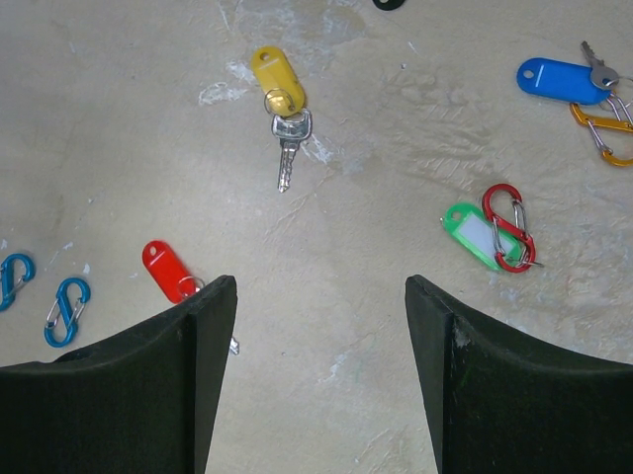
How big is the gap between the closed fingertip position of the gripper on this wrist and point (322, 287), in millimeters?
96

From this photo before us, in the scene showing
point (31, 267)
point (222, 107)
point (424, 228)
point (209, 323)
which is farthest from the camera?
point (31, 267)

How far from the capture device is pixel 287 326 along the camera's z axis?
248 millimetres

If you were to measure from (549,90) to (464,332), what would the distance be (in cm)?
19.0

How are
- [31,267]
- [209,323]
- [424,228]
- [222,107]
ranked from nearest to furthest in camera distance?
1. [209,323]
2. [424,228]
3. [222,107]
4. [31,267]

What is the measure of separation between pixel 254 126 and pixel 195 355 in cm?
18.2

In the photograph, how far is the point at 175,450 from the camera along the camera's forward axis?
0.09 metres

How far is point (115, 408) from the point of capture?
0.209 feet

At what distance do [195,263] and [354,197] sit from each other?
0.11 m

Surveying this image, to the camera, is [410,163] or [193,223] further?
[193,223]

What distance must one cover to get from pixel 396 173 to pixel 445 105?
5.0 centimetres

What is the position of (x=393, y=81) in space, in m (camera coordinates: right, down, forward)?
(0.043, -0.098, 0.235)

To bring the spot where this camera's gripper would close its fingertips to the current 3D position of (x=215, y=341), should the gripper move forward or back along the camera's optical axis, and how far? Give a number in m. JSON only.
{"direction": "back", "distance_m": 0.030}

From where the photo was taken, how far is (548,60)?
0.22 meters

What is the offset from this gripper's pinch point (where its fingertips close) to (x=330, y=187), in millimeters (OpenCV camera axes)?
(6, -50, 93)

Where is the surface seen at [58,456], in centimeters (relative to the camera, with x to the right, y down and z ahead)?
(-3.8, 3.1, 5.6)

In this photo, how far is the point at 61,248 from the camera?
0.903 ft

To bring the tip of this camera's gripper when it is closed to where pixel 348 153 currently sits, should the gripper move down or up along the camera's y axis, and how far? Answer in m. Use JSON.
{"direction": "up", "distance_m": 0.071}

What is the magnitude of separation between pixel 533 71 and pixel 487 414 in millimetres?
212

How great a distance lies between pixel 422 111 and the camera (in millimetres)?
233

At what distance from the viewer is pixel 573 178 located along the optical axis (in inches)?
8.63

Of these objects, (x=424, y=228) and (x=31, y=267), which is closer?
(x=424, y=228)

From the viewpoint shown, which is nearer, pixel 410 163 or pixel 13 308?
pixel 410 163

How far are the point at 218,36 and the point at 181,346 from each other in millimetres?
231

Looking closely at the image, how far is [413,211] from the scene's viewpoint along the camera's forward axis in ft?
0.77

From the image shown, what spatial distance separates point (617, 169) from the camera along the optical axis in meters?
0.21

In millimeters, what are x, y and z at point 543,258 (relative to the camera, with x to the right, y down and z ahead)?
(127, 9, 222)
